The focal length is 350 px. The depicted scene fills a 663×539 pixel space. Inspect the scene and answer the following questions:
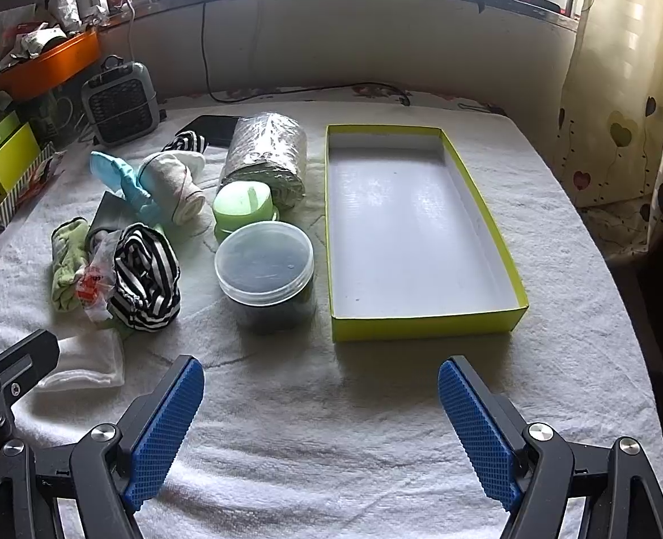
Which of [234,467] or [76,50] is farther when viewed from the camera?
[76,50]

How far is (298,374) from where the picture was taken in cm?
24.0

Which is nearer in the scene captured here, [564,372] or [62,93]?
[564,372]

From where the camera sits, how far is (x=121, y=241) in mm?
250

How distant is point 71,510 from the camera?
0.16m

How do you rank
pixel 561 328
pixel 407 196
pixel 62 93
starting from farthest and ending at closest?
pixel 62 93
pixel 407 196
pixel 561 328

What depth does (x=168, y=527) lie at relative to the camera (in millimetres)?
163

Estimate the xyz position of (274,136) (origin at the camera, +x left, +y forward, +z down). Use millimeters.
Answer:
(56, 328, -133)

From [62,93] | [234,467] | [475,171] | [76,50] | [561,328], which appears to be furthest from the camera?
[62,93]

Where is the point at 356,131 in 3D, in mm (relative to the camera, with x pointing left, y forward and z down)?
(-32, 413, -173)

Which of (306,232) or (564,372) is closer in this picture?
(564,372)

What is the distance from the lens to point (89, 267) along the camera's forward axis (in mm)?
239

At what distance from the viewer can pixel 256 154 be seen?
30.7 centimetres

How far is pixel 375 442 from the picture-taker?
208 millimetres

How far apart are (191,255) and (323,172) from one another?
0.18m

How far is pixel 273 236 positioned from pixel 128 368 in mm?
160

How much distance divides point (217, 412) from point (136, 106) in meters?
0.48

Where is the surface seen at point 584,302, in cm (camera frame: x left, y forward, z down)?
(-24.4, 27.1, 3.2)

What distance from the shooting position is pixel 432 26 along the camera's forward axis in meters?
0.50

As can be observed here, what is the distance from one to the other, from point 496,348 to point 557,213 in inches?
8.58

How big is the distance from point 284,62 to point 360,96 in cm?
16.7

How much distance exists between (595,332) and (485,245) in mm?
138

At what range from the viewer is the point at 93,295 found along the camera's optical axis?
232mm
